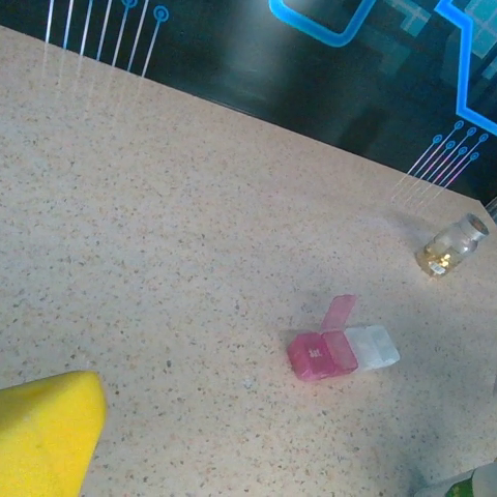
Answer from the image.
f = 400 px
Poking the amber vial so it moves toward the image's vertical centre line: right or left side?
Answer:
right
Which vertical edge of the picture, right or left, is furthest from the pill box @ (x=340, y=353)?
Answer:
left
